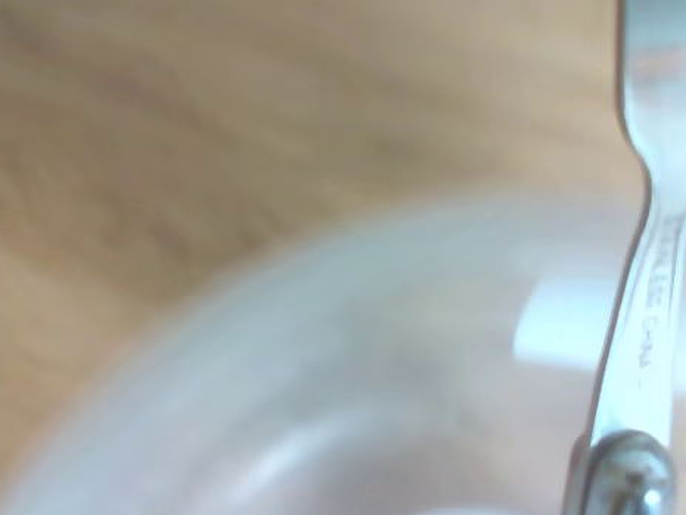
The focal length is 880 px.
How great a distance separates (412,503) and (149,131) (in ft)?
0.345

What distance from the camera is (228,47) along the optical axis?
0.698ft

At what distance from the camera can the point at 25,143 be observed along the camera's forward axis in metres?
0.205

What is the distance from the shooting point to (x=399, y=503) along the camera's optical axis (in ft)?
0.648

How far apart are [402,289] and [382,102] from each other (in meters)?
0.046

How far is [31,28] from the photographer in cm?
21.0

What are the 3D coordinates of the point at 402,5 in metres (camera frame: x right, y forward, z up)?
(0.015, 0.216, 0.061)

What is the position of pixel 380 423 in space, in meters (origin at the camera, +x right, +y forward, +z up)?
(0.009, 0.201, -0.038)

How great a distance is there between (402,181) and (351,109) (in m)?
0.021

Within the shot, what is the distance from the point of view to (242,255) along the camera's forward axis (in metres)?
0.205

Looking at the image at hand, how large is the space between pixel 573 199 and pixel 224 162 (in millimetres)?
84

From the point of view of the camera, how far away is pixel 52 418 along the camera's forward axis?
195 mm

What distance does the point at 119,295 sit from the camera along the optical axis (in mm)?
201

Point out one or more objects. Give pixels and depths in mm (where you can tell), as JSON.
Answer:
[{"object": "fork", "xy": [645, 317]}, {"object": "blurred bowl", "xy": [240, 420], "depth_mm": 198}]

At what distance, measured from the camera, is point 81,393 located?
0.643 ft
